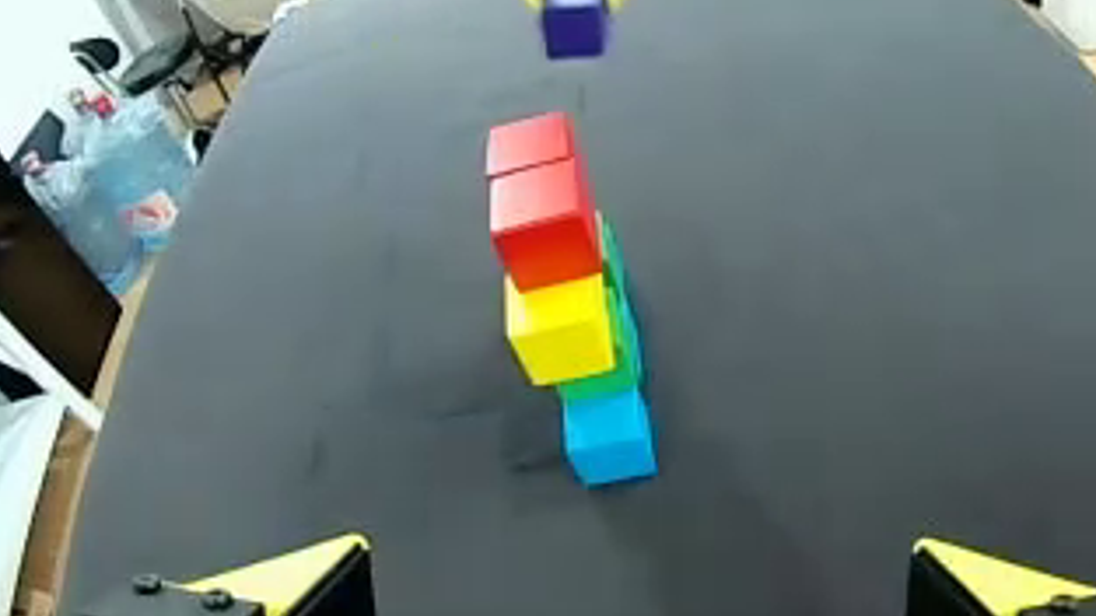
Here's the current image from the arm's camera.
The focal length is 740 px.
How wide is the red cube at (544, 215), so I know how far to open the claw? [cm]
My estimate is 3.3cm.

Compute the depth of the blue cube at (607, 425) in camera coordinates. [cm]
Its depth is about 28.0cm.

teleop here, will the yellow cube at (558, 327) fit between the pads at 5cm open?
Yes

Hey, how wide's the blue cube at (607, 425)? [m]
roughly 0.034m

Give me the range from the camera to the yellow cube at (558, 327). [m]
0.244m, roughly.

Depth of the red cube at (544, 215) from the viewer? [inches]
It's about 9.3in away.

